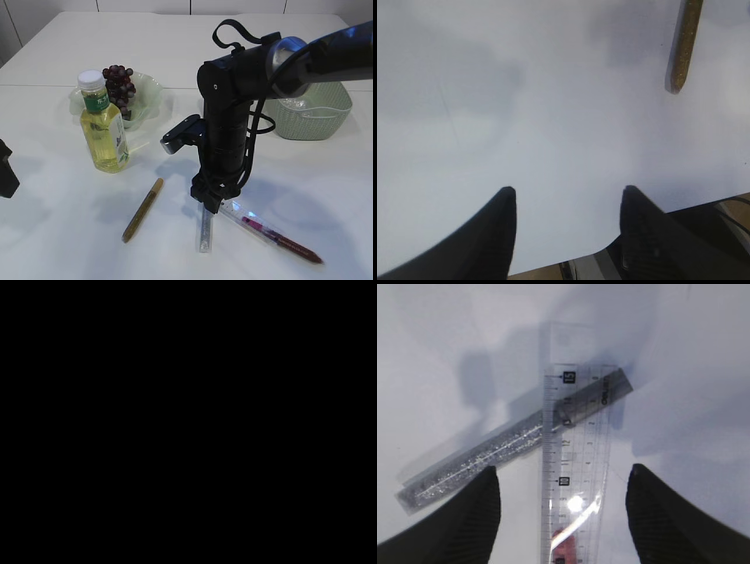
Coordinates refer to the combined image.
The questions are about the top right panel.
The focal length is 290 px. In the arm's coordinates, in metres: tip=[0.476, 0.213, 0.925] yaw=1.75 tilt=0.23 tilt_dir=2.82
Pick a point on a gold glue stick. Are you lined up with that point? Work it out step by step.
Gold glue stick: pixel (685, 47)
Where the gripper would land: (547, 136)
Error right in the picture ≈ 0.123 m
Error up in the picture ≈ 0.084 m
Picture right, in the arm's axes = (cos(yaw), sin(yaw)) = (cos(1.75), sin(1.75)) = (-0.178, 0.984)
Picture up, in the arm's axes = (-sin(yaw), cos(yaw)) = (-0.984, -0.178)
Move = error right × picture right + error up × picture up = 0.123 × (-0.178, 0.984) + 0.084 × (-0.984, -0.178) = (-0.105, 0.106) m
Goal = tip + move = (0.476, 0.213) + (-0.105, 0.106) = (0.371, 0.319) m
Length of the move = √((-0.105)² + 0.106²) = 0.149 m
Lined up (within 0.02 m)? 0.149 ≥ 0.02, so no
